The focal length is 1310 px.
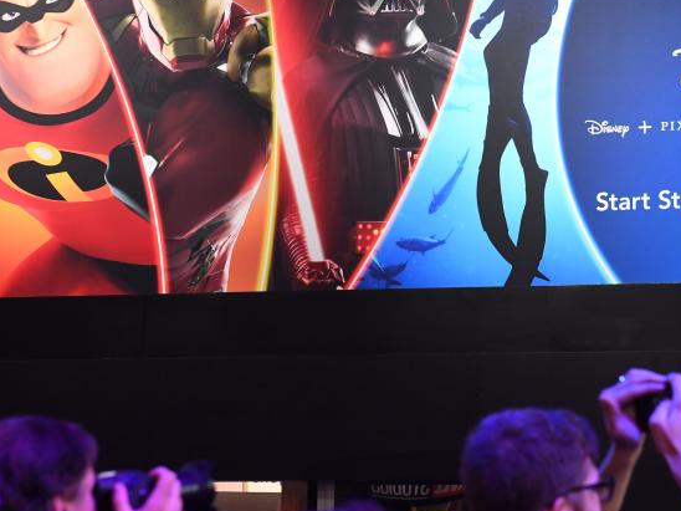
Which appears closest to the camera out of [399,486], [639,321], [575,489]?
[575,489]

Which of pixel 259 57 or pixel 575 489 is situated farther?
pixel 259 57

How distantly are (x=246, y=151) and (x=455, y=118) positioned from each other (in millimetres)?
960

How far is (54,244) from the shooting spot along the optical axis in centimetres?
614

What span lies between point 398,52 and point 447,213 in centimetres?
76

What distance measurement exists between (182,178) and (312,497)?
61.1 inches

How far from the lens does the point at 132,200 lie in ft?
19.9

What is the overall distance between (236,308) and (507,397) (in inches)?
48.7

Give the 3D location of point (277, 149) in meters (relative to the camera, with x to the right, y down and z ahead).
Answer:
(-0.28, -0.48, 5.93)

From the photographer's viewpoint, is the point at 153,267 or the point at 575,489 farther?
the point at 153,267

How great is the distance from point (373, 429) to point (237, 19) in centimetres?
197

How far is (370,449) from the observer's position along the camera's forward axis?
219 inches

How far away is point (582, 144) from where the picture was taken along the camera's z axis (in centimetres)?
565

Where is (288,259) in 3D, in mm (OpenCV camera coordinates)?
(-230, 16, 5904)

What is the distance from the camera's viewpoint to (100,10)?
20.2 ft

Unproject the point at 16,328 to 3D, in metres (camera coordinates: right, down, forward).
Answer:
(-1.44, 0.33, 5.95)

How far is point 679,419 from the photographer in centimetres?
170

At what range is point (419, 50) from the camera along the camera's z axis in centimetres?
583

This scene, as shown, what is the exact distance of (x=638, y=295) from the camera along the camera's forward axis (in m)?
5.40

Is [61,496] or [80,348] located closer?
[61,496]

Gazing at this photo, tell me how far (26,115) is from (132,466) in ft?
5.64

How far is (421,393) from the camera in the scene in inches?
218

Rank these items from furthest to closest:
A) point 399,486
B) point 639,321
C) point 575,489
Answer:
point 399,486 > point 639,321 > point 575,489
